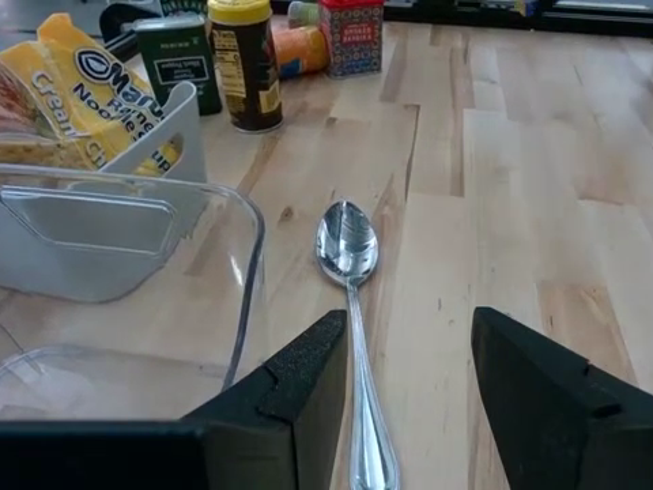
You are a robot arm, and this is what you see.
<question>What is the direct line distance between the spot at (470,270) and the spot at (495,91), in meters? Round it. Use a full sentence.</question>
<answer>In the real scene, the spot at (470,270) and the spot at (495,91) are separated by 0.28 meters, point to point.</answer>
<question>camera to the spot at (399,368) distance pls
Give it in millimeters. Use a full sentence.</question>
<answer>The spot at (399,368) appears at a camera distance of 224 millimeters.</answer>
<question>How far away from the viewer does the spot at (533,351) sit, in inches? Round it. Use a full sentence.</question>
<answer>From the lens, the spot at (533,351) is about 3 inches away.</answer>
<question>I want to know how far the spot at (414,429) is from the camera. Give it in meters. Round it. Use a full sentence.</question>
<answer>The estimated depth of the spot at (414,429) from the camera is 0.20 meters.</answer>
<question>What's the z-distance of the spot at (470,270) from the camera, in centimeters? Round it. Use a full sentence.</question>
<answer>From the viewpoint of this photo, the spot at (470,270) is 27 centimeters away.</answer>
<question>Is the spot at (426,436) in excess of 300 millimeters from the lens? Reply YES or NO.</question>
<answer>NO.</answer>
